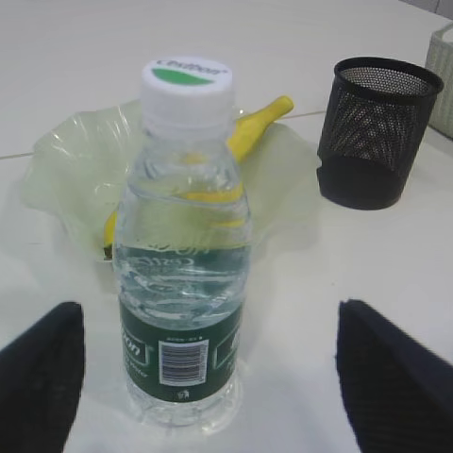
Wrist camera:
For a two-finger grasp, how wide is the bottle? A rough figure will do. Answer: 2 in
